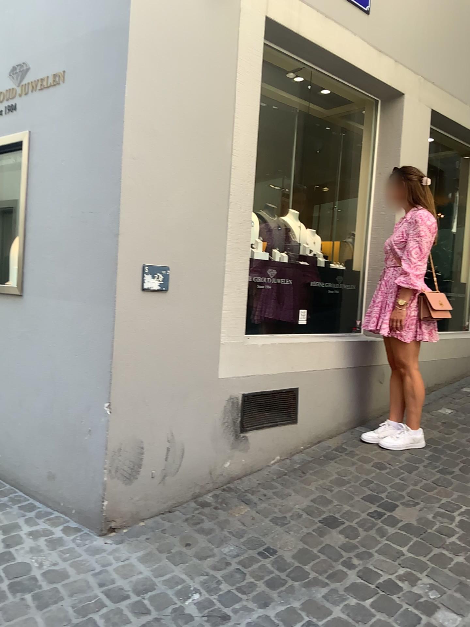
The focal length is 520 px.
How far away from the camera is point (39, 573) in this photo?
6.65ft

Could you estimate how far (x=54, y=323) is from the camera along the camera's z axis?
2549 mm

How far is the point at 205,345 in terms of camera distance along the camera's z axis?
2654 millimetres

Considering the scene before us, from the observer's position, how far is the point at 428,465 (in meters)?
2.97

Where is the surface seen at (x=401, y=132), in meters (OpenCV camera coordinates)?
(1.16, -1.26, 3.67)

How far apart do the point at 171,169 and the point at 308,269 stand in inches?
59.2

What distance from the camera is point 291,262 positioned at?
3.65 metres

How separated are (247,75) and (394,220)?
153 centimetres

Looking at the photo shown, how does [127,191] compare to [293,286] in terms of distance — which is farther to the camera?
[293,286]

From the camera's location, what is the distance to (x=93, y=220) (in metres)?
2.38

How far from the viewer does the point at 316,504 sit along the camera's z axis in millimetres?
2600

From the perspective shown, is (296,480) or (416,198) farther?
(416,198)

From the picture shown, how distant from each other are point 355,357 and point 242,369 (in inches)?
40.0

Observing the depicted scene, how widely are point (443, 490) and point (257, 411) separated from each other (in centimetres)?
105

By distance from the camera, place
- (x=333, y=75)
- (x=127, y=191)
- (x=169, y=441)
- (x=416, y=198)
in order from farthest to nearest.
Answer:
1. (x=333, y=75)
2. (x=416, y=198)
3. (x=169, y=441)
4. (x=127, y=191)

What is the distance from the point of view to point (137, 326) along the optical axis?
2371 millimetres

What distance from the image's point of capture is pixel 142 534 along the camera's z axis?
2342mm

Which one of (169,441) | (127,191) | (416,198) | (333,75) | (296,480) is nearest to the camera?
(127,191)

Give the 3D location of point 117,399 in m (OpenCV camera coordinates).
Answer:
(-0.53, 0.39, 2.34)

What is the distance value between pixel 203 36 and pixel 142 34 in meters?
0.35

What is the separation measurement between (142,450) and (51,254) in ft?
3.42

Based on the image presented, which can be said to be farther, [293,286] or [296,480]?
[293,286]

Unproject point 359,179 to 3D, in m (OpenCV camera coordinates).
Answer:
(0.95, -1.02, 4.01)
